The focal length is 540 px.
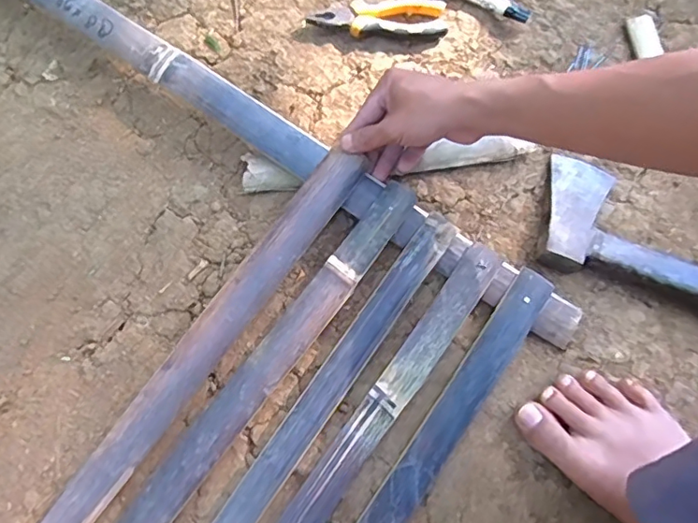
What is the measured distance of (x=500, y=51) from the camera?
60.8 cm

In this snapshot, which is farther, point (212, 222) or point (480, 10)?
point (480, 10)

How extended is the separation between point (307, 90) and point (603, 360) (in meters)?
0.403

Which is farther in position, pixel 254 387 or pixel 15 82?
pixel 15 82

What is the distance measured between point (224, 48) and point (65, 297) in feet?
1.069

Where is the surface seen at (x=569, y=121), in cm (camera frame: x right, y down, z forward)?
(16.2, -10.5, 41.0)

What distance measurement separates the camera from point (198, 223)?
55.0 cm

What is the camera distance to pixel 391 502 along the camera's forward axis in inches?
19.01

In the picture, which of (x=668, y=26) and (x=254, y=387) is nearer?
(x=254, y=387)

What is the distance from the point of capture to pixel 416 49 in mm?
606

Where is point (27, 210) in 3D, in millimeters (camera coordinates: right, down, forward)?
(-342, -53, 540)

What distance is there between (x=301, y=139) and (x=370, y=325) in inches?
7.77

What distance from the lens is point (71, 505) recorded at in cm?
45.7

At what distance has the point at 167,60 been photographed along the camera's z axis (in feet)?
1.775

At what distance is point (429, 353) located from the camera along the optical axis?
1.675ft

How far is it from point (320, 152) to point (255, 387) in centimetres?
23.7

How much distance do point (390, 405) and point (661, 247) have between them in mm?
331

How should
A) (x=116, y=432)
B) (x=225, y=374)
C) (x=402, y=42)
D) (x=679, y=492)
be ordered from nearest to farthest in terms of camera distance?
(x=679, y=492)
(x=116, y=432)
(x=225, y=374)
(x=402, y=42)

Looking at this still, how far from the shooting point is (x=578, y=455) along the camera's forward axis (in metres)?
0.487

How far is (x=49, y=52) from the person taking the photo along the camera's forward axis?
0.578 meters

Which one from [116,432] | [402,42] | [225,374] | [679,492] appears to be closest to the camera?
[679,492]

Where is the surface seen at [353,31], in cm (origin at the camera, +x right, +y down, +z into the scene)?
(0.4, -25.9, 59.0)

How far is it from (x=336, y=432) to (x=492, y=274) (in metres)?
0.206
